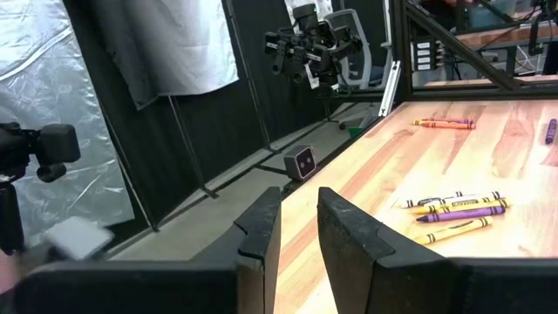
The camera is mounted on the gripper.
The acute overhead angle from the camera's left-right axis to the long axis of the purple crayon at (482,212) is 3 deg.
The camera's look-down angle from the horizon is 23 deg.
